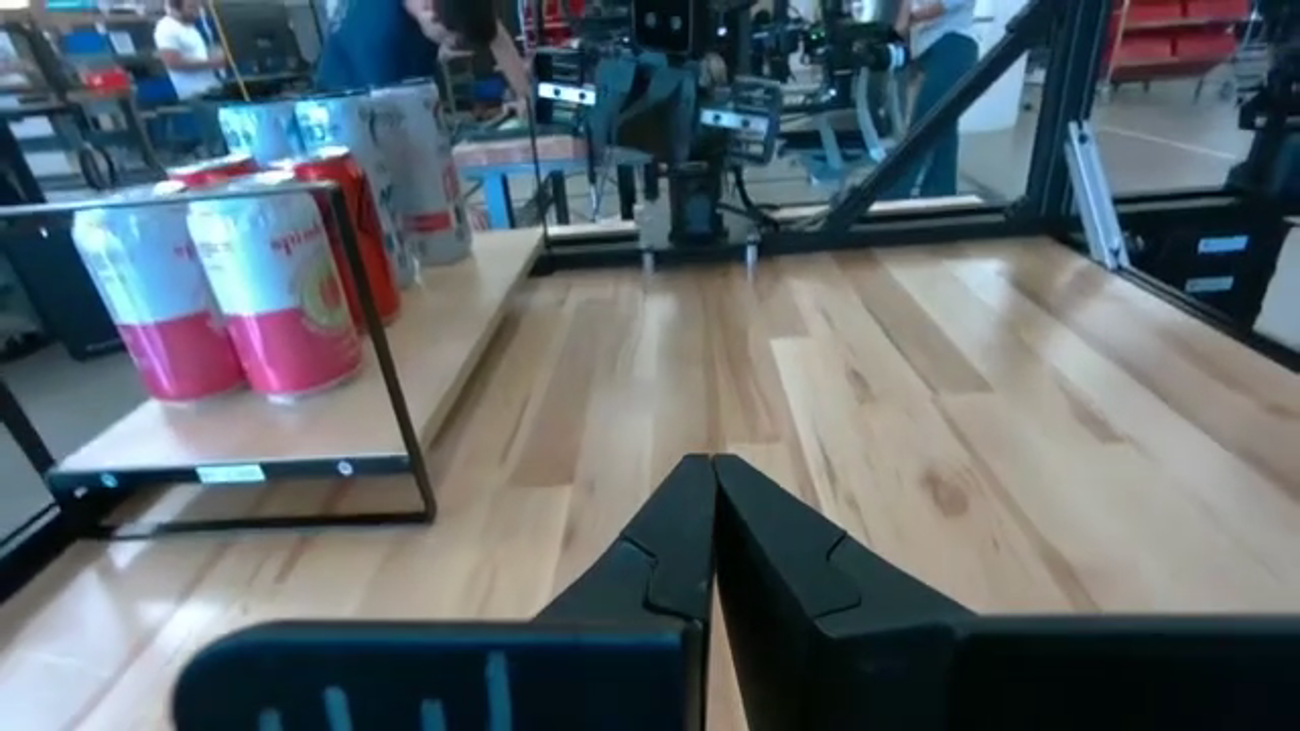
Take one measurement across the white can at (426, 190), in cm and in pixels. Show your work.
True span ≈ 15.3 cm
Edges: (400, 86), (444, 263)
Span in the image = √((444 - 400)² + (263 - 86)²) = 182 px
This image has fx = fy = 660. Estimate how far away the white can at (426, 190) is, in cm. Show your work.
Depth = focal length · true span / span in the image = 660 · 15.3 / 182 = 55.5 cm
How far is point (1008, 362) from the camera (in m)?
0.454
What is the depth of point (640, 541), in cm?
7.3
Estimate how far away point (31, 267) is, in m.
2.798
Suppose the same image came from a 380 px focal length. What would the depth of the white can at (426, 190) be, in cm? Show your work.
Depth = focal length · true span / span in the image = 380 · 15.3 / 182 = 31.9 cm
